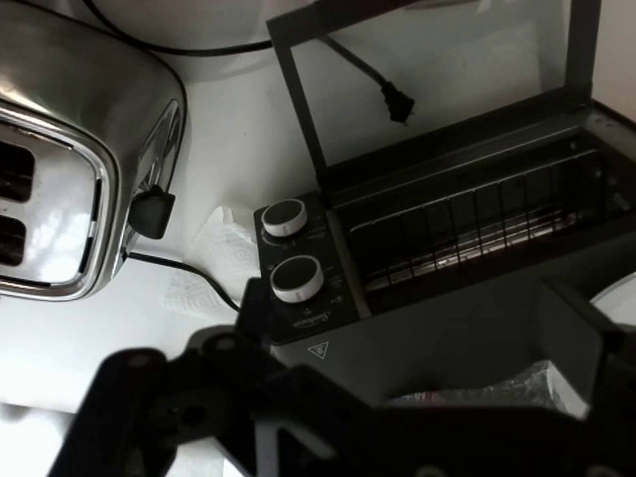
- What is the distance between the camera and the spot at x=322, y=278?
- around 38.3 cm
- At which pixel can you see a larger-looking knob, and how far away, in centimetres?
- x=297, y=279, 37.9 cm
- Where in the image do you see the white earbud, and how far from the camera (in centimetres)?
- I can't answer that: there isn't a white earbud in the photo.
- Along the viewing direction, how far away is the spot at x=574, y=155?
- around 44.7 cm
